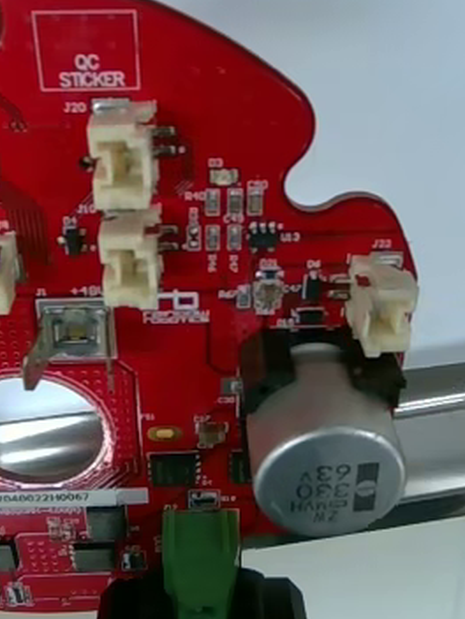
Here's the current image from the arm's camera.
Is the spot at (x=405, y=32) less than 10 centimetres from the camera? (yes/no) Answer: No.
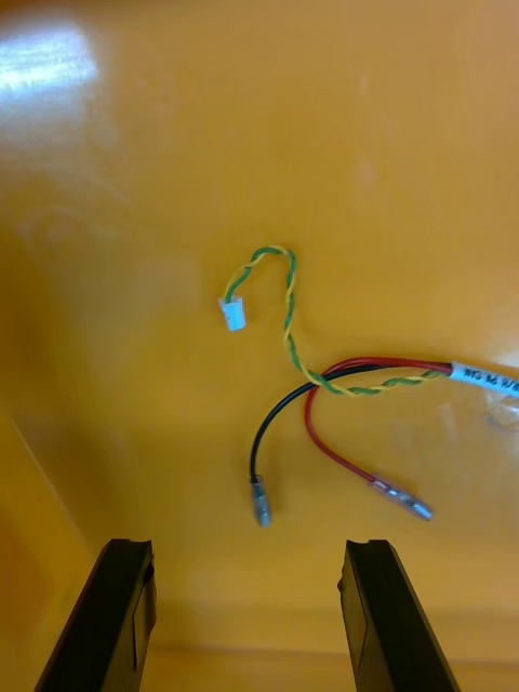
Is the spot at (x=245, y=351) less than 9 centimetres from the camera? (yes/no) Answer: No.
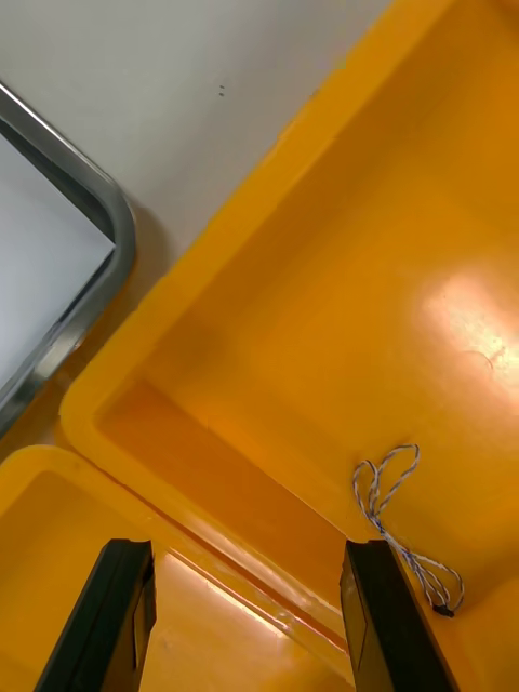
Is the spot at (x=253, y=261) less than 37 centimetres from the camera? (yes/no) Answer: Yes.
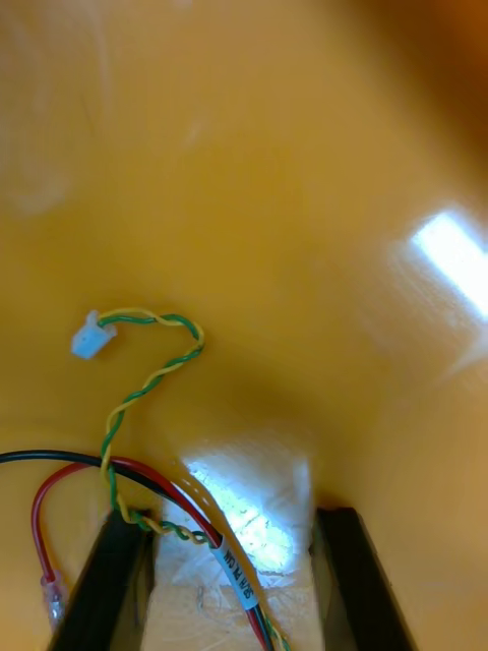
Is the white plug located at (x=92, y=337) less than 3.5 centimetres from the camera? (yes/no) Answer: No.
